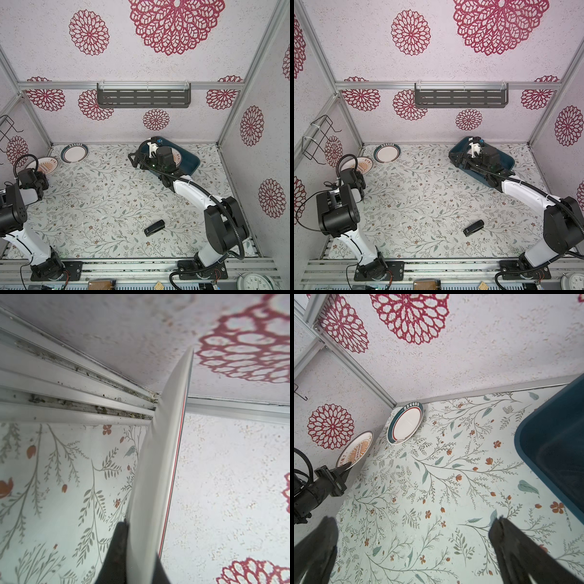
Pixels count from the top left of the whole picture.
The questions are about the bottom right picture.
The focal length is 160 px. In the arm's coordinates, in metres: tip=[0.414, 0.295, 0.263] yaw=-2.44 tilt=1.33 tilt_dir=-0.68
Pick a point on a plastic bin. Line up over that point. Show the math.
Plastic bin: pixel (564, 444)
Where the gripper would land: (522, 575)
Offset right in the picture ≈ 0.134 m
Offset up in the picture ≈ 0.146 m
Picture right, in the arm's axes = (cos(yaw), sin(yaw)) = (cos(-2.44), sin(-2.44)) = (-0.764, -0.645)
Picture up, in the arm's axes = (-sin(yaw), cos(yaw)) = (0.645, -0.764)
Move = offset right · picture right + offset up · picture up = 0.134 · (-0.764, -0.645) + 0.146 · (0.645, -0.764) = (-0.008, -0.198) m
Target = tip + move = (0.414, 0.295) + (-0.008, -0.198) = (0.406, 0.097) m
Distance to move = √((-0.008)² + (-0.198)²) = 0.198 m
Already lined up (within 0.02 m)? 0.198 ≥ 0.02, so no
